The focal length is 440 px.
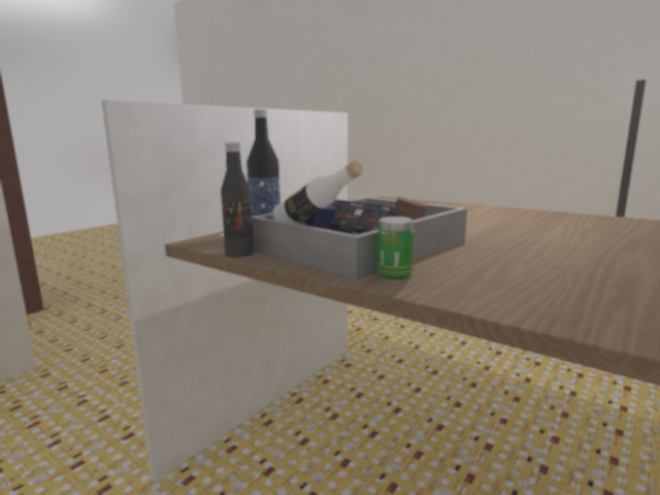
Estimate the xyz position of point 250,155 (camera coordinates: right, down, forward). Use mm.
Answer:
(-184, -212, 1021)

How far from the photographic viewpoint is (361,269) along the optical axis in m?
0.777

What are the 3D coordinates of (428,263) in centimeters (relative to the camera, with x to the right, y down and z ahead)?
(19.2, 3.1, 86.3)

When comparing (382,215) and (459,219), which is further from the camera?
(459,219)

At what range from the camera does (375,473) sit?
133.4cm

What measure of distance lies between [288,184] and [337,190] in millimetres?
758

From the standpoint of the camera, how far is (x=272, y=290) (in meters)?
1.606

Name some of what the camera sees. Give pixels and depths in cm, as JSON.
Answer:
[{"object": "block", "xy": [409, 208], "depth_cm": 97.2}, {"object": "jar", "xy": [395, 248], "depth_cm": 75.0}, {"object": "bottle", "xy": [236, 206], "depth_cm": 89.2}]

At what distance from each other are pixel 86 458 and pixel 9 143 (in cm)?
180.6

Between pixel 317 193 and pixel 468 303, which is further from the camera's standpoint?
pixel 317 193

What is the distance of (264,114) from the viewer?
1.006 metres

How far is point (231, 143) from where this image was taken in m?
0.875

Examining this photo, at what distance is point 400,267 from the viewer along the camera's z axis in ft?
2.488

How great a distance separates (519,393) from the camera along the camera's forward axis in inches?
68.37

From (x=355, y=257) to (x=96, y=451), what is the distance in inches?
48.53

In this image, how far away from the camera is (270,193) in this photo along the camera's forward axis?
1.028m

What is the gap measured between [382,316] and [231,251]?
168.7 centimetres
